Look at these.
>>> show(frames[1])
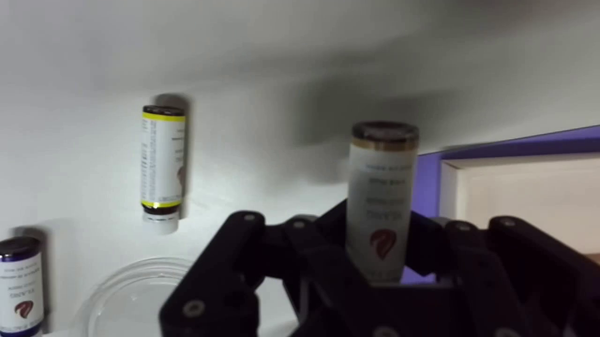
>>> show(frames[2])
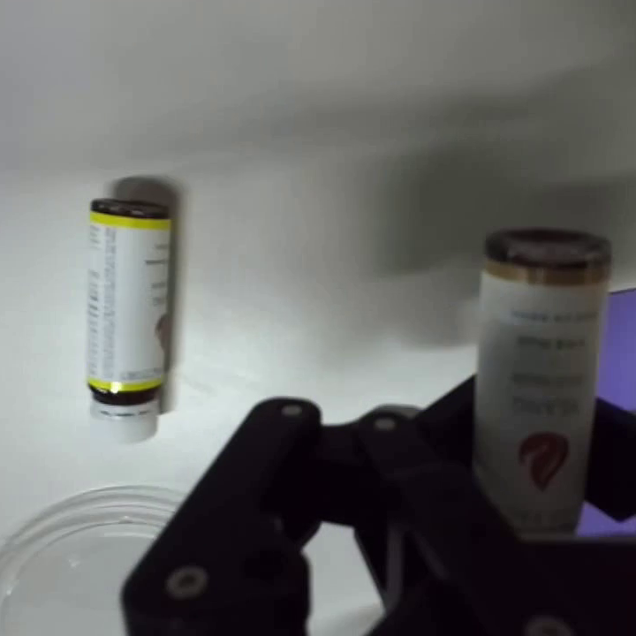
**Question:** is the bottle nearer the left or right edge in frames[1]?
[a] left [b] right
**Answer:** [a] left

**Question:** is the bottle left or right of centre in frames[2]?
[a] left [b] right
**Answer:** [a] left

